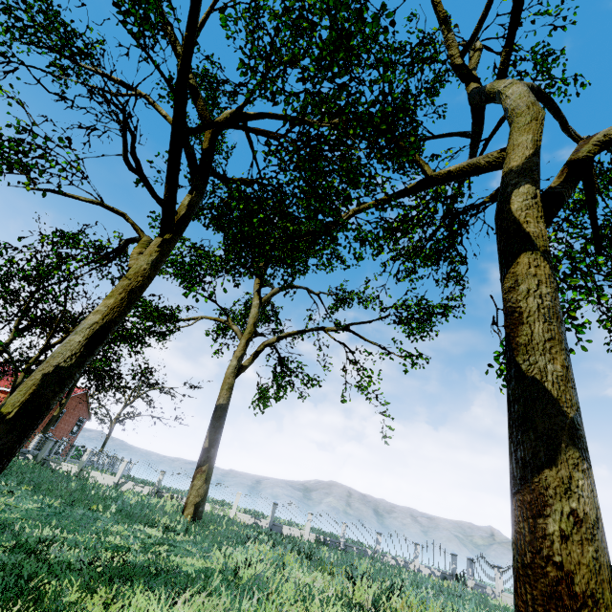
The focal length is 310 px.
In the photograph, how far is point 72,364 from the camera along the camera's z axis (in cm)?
629

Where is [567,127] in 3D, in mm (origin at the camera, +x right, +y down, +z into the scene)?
(10997, -7499, 12867)

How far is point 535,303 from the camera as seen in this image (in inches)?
174

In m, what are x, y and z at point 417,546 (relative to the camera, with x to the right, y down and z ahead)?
(9.20, 19.86, 25.27)

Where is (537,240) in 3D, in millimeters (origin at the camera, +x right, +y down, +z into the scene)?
(3765, -1064, 4969)

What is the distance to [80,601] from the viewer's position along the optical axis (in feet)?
16.1

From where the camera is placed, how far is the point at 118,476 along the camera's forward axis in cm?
2481

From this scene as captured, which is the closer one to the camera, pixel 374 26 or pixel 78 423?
pixel 374 26

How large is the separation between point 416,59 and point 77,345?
17.4 m

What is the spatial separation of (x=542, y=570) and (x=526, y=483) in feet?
2.55

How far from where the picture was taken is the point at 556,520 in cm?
320

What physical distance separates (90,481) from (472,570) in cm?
3005

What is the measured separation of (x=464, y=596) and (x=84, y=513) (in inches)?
772

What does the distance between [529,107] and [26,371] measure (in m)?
33.6

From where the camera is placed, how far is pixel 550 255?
4.92 metres

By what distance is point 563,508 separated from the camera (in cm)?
324

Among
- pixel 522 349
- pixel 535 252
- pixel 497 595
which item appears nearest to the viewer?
pixel 522 349

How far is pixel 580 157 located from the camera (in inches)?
242

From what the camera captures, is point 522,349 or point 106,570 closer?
point 522,349

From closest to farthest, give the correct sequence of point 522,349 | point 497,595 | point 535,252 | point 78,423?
point 522,349, point 535,252, point 497,595, point 78,423

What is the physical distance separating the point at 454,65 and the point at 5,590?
18.0m

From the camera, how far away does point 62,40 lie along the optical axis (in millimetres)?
10891
